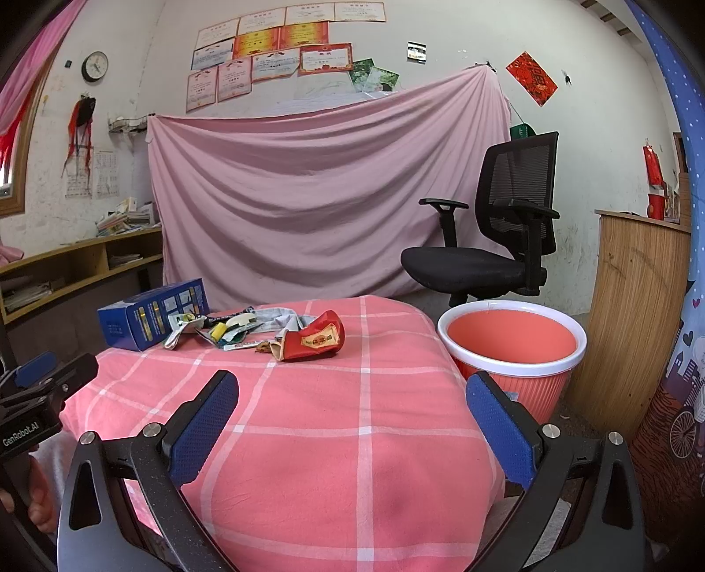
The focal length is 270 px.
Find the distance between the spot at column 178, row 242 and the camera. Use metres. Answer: 1.114
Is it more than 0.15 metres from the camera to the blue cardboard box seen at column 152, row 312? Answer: yes
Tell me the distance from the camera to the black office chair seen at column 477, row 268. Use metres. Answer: 0.699
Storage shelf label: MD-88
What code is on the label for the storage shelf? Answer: MD-88
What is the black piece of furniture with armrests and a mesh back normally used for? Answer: It is normally used for sitting on, such as at a desk.
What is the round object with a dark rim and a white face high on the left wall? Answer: It is a wall clock.
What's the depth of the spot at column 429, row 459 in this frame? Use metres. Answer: 0.151
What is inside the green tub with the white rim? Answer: The tub is red, not green, and it looks empty.
